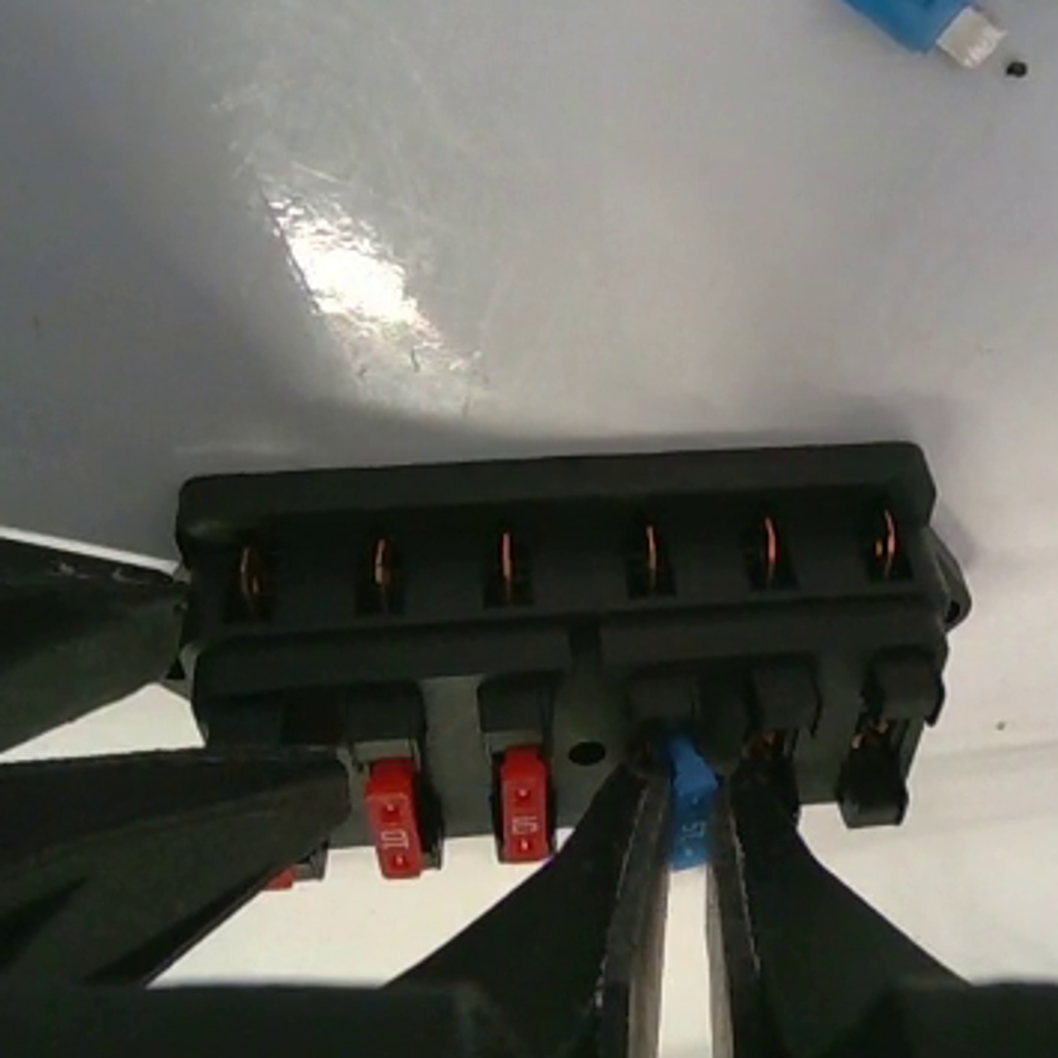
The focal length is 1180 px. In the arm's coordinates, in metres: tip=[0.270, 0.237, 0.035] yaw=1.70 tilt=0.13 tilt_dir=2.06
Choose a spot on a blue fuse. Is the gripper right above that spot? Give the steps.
Blue fuse: at (692, 782)
Where the gripper would land: (639, 601)
Gap right in the picture ≈ 0.004 m
Gap up in the picture ≈ 0.013 m (measured in the arm's xy plane; from this camera angle, the point appears below the landing spot)
Picture right, in the arm's axes = (cos(yaw), sin(yaw)) = (cos(1.70), sin(1.70)) = (-0.129, 0.992)
Picture up, in the arm's axes = (-sin(yaw), cos(yaw)) = (-0.992, -0.129)
Move = gap right · picture right + gap up · picture up = 0.004 · (-0.129, 0.992) + 0.013 · (-0.992, -0.129) = (-0.013, 0.002) m
Goal = tip + move = (0.270, 0.237) + (-0.013, 0.002) = (0.257, 0.239) m
Length of the move = √((-0.013)² + 0.002²) = 0.013 m
Lined up (within 0.02 m)? 0.013 < 0.02, so yes
